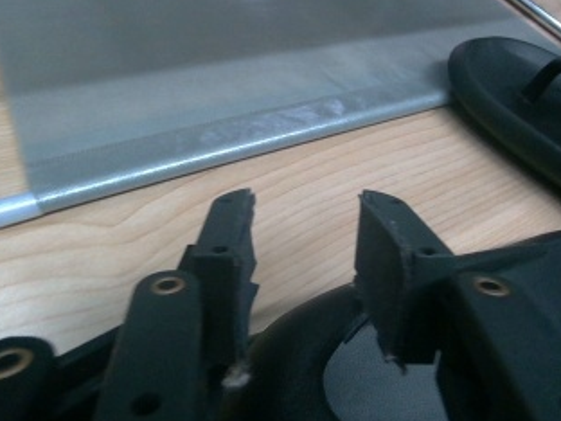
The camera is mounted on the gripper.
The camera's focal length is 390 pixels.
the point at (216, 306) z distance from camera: 7.5 centimeters.
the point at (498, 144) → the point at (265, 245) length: 18.3 centimeters.
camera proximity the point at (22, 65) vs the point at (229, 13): The point at (22, 65).
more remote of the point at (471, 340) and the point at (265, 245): The point at (265, 245).
